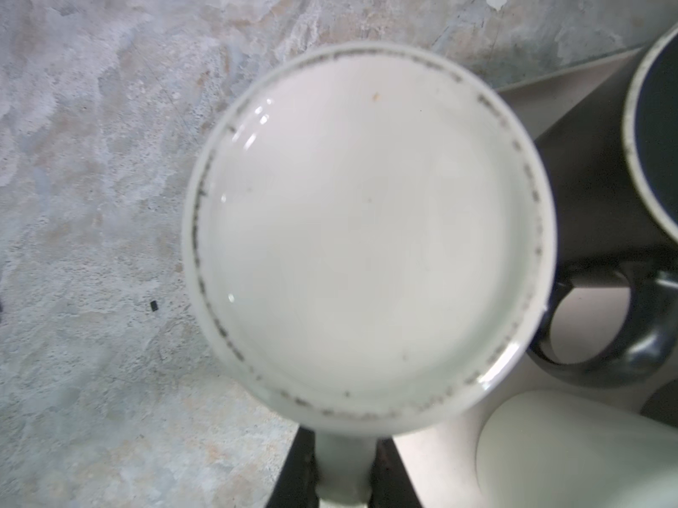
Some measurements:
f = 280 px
camera range to the point at (137, 441)	0.182 metres
the point at (307, 490) vs the point at (89, 229) closest	the point at (307, 490)
nearer item, the point at (4, 59) vs the point at (674, 238)	the point at (674, 238)
